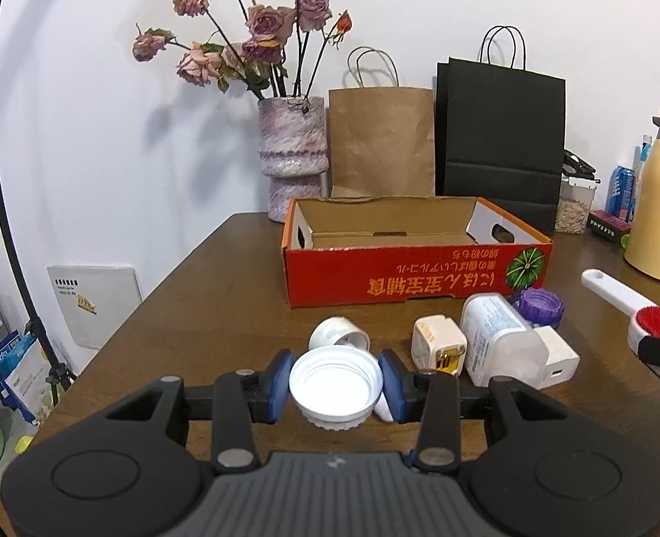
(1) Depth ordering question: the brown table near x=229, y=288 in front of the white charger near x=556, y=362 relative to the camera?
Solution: No.
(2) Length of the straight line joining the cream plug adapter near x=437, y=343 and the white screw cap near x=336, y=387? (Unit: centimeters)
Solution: 14.4 cm.
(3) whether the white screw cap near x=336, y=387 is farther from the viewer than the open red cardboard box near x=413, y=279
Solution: No.
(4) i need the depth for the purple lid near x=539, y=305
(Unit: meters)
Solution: 0.323 m.
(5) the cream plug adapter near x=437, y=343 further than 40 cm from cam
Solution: No.
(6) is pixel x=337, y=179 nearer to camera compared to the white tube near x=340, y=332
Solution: No.
